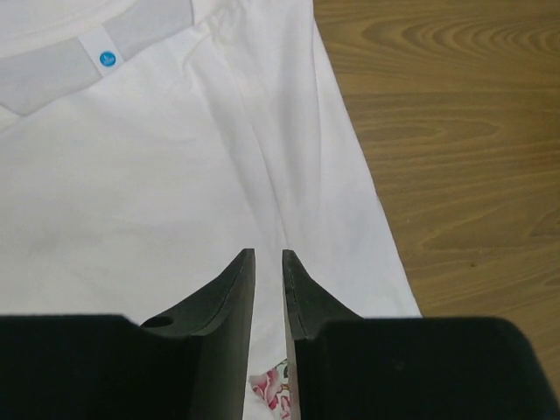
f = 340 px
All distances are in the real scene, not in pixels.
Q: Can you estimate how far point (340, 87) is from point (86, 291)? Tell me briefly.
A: 21.9 cm
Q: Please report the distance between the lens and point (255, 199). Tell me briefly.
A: Depth: 23.8 cm.
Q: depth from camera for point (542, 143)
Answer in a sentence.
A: It's 32.9 cm away.
